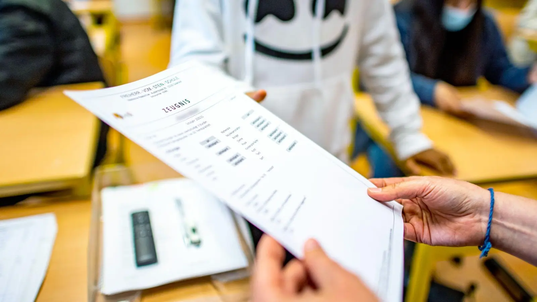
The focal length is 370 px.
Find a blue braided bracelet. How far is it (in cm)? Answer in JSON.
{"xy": [487, 235], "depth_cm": 32.9}
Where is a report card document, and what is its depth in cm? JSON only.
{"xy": [259, 166], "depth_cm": 25.8}
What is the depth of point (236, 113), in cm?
28.5
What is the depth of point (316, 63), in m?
0.489
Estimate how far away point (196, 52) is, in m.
0.417
